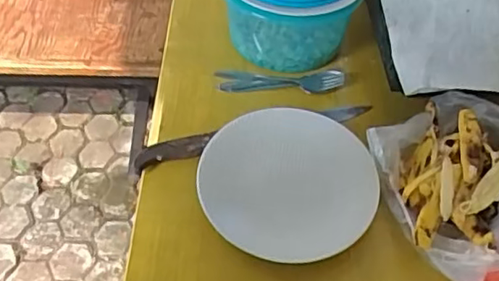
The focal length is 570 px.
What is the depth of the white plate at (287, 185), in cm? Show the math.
Edges: (195, 185), (379, 185)
Actual size: about 20.8 cm
Size in pixels = 379 - 195 = 184 px
Depth = focal length * actual size / size in pixels = 570 * 20.8 / 184 = 64.4 cm
